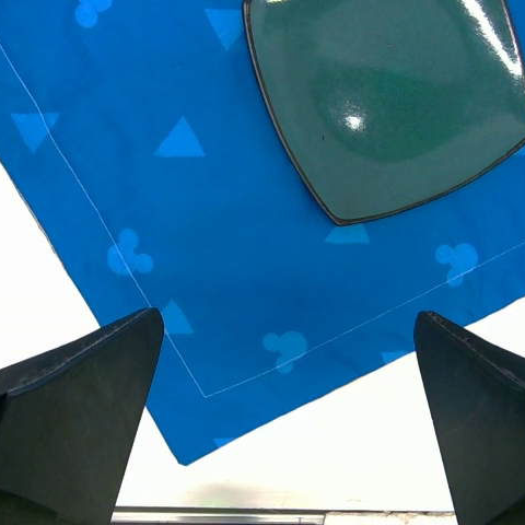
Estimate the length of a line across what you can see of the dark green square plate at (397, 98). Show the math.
Physical span: about 18.6 cm
Edge pixels: (272, 118), (521, 58)
Span in the image = sqrt((521 - 272)^2 + (118 - 58)^2) = 256 px
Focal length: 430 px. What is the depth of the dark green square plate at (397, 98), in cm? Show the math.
Distance = focal length * physical span / span in the image = 430 * 18.6 / 256 = 31.2 cm
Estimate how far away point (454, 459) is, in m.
0.112
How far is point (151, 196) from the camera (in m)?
0.314
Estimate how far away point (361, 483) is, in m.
0.376
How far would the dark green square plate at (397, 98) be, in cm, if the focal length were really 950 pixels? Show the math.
Distance = focal length * physical span / span in the image = 950 * 18.6 / 256 = 69.0 cm
